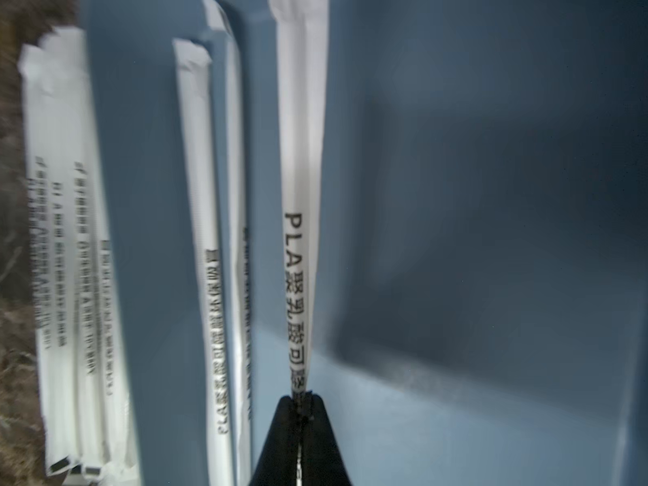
Say the depth of the spot at pixel x=82, y=148. Measure in cm.
Answer: That's 12.9 cm.
quick q: the spot at pixel x=188, y=381 under 8 cm from the cam?
Answer: Nope.
Tell me the distance between the camera and the spot at pixel x=367, y=95. Measure in cm.
Answer: The depth is 10.0 cm.
Find the distance between the spot at pixel x=367, y=95 and the spot at pixel x=355, y=354. Measure in cm.
Answer: I'd say 9.5 cm.
What's the distance between the spot at pixel x=82, y=148 and the spot at pixel x=184, y=248 in cm?
Answer: That's roughly 8.4 cm.
Estimate how far the spot at pixel x=188, y=381 lies from the spot at pixel x=521, y=455 in the physical scene. Measure in cm.
Answer: approx 13.2 cm
